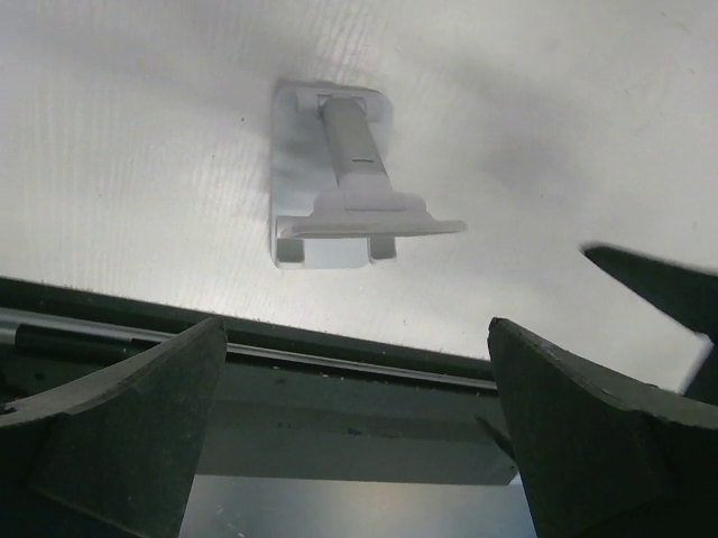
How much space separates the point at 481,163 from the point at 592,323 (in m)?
0.201

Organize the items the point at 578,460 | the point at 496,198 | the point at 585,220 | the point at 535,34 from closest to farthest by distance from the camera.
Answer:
the point at 578,460, the point at 535,34, the point at 496,198, the point at 585,220

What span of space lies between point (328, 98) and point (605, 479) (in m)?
0.203

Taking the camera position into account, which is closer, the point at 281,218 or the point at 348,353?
the point at 281,218

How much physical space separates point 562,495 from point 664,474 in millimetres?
37

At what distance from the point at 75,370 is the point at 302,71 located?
237 mm

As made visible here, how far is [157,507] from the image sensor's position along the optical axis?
0.329ft

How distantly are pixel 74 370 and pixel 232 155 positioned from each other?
0.180 m

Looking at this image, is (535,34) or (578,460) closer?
(578,460)

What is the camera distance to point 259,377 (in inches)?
12.97

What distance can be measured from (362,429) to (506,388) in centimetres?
27.9

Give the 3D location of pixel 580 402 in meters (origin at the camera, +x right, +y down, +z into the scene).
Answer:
(0.043, 0.025, 0.086)

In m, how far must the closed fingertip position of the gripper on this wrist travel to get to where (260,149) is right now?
0.138

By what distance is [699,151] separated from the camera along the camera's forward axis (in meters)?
0.306

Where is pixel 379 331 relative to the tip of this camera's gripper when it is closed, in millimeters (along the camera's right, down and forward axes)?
(16, 25, 185)

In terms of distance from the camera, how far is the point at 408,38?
0.746 ft

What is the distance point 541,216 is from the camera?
0.308 m

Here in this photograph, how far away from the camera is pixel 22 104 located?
0.680 ft

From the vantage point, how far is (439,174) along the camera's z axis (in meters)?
0.274

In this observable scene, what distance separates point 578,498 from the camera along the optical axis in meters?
0.088

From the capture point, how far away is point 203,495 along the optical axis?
0.393 meters

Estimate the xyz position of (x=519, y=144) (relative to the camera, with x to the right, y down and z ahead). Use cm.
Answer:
(9.9, -8.3, 27.4)

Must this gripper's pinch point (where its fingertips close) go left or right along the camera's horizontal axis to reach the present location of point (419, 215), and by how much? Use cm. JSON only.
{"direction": "right", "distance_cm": 2.3}

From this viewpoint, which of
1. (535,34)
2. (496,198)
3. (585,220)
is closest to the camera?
(535,34)

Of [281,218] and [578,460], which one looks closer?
[578,460]

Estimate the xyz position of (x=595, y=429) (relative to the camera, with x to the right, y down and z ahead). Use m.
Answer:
(0.043, 0.029, 0.081)

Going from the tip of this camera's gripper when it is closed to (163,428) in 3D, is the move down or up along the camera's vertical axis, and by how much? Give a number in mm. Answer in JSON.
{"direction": "down", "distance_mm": 19}
